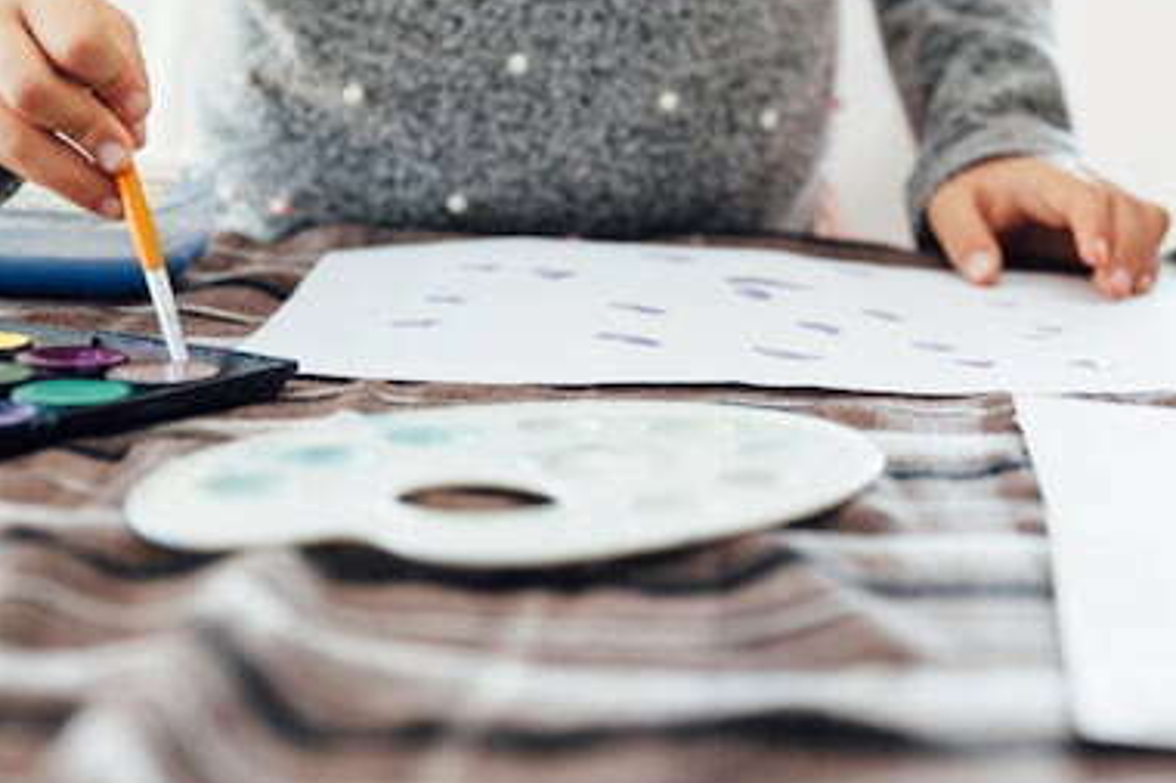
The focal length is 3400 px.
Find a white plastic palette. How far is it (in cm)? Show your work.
Position in the image: (512, 453)
Edge pixels: (128, 502), (877, 465)
Apparent span = √((877 - 128)² + (502 - 465)²) = 750 px
True span ≈ 18.9 cm
Distance from the camera = focal length · true span / apparent span = 3400 · 18.9 / 750 = 85.7 cm
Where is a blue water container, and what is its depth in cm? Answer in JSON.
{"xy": [69, 242], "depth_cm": 111.9}
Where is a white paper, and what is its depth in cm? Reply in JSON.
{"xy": [738, 323], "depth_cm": 108.2}
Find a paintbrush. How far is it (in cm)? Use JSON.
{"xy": [128, 177], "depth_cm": 101.2}
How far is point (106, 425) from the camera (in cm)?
91.7
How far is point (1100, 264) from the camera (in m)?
1.201
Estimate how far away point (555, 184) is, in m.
1.322
